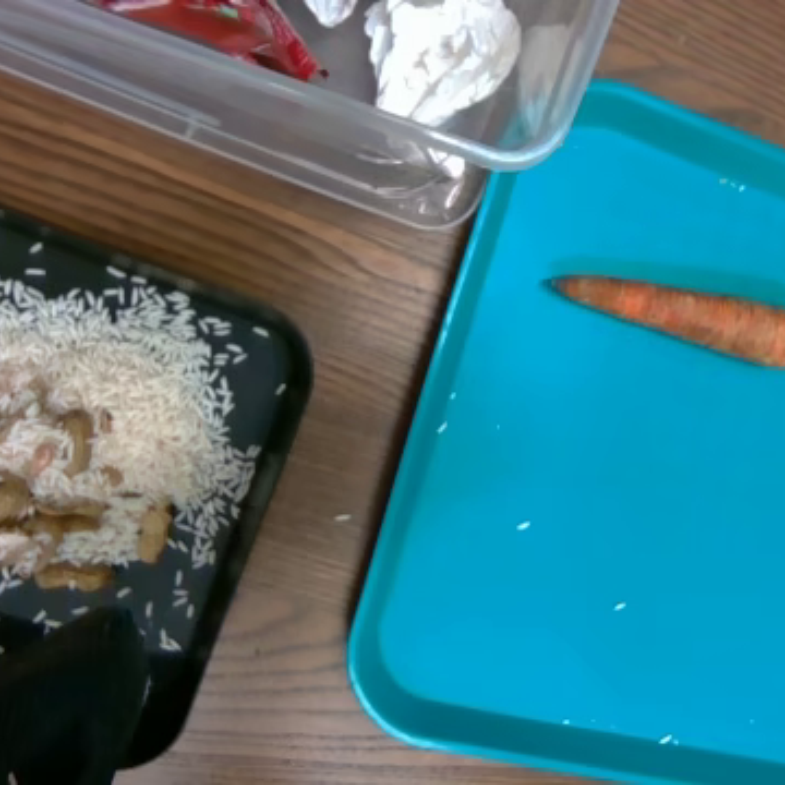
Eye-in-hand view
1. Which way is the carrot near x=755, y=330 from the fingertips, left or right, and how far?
12.0 cm right or so.
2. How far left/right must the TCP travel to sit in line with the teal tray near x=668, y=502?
For the teal tray: 8.9 cm right.
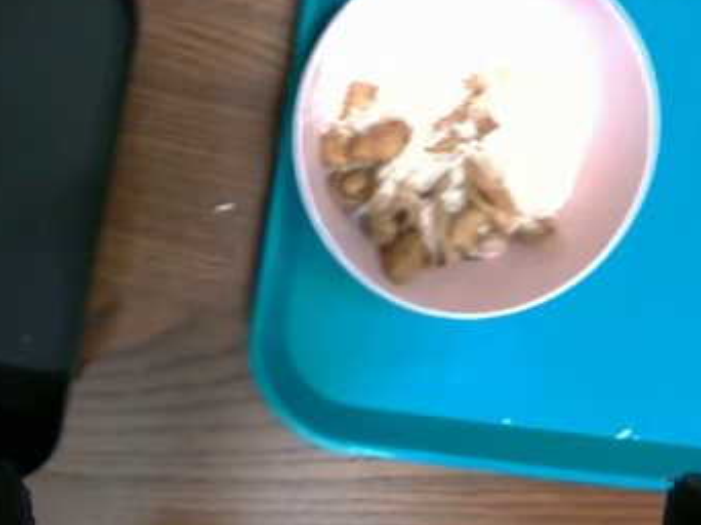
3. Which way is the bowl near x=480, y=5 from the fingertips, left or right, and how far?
4.5 cm right or so.
